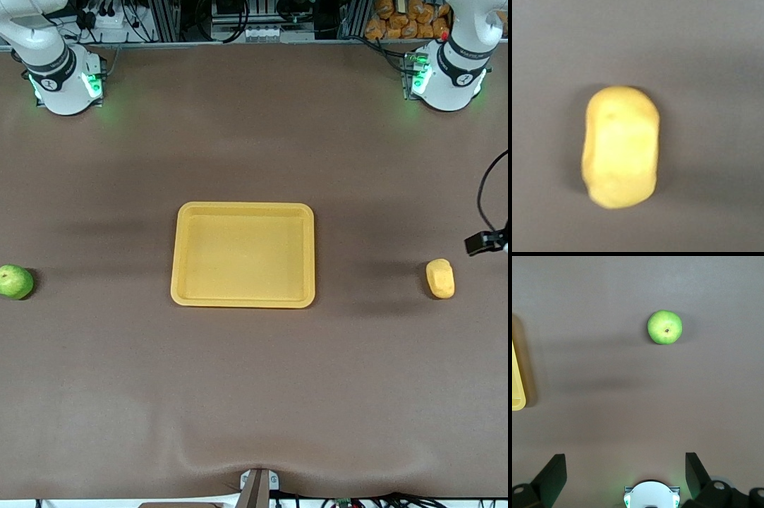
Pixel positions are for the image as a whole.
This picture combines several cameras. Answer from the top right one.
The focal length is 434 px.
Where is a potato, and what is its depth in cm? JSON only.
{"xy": [621, 145], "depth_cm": 28.3}
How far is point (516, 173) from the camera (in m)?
0.346
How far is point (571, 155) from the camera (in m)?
0.340
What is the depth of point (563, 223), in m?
0.355
